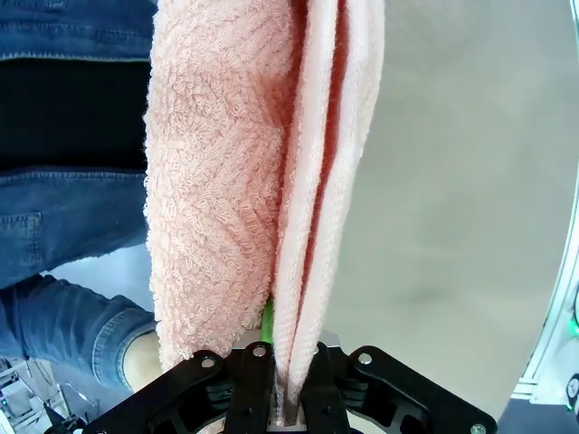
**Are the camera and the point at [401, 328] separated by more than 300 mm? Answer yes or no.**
yes

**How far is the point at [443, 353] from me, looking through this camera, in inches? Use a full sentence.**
The range from the camera to the point at [443, 353] is 18.8 in.

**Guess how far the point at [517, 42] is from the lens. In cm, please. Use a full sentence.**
The distance between the lens and the point at [517, 42] is 36.2 cm.

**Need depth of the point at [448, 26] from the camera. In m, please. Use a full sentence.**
The range from the camera to the point at [448, 26] is 0.399 m.

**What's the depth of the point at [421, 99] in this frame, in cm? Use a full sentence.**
The depth of the point at [421, 99] is 43.6 cm.

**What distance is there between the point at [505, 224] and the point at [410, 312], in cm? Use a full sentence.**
The estimated distance from the point at [410, 312] to the point at [505, 224] is 20.4 cm.

